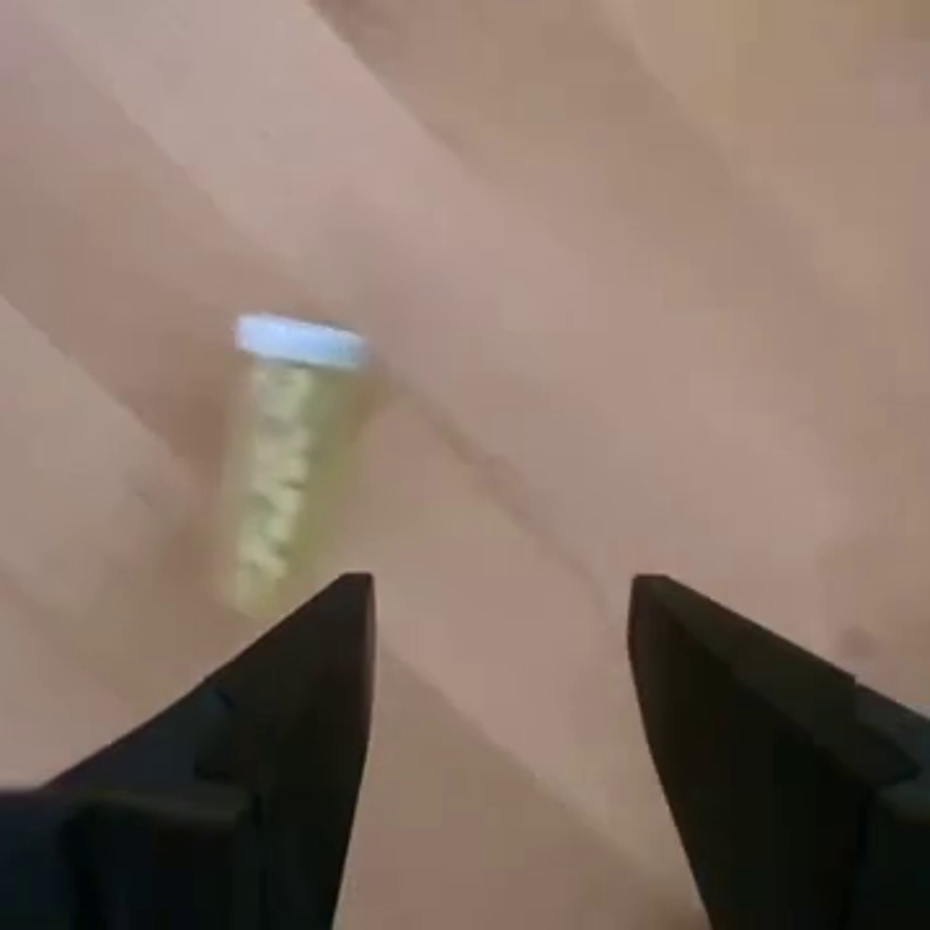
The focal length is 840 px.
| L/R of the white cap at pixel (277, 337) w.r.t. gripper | left |
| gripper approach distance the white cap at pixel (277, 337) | 0.090 m |
